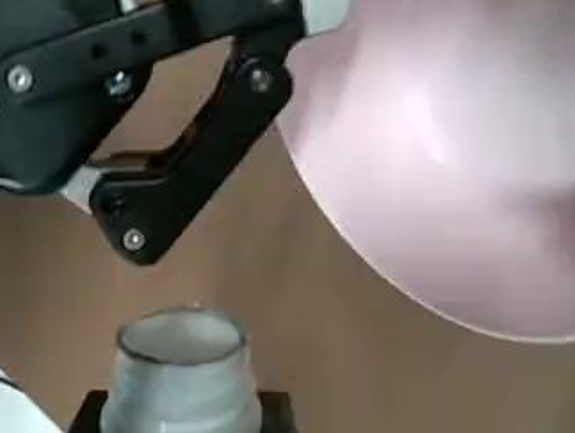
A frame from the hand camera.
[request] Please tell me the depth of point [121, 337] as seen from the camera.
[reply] around 13.4 cm
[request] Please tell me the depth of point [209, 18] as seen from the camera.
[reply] around 14.0 cm
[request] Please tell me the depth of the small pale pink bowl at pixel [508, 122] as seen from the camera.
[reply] around 21.1 cm
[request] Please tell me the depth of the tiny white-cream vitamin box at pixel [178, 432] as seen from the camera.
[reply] around 12.5 cm
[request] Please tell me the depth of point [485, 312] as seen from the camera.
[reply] around 19.8 cm
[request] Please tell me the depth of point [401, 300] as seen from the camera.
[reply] around 39.3 cm
